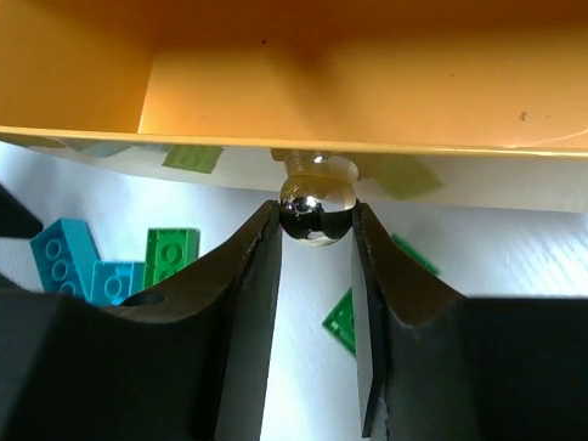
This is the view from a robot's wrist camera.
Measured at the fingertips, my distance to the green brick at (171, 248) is nineteen centimetres.
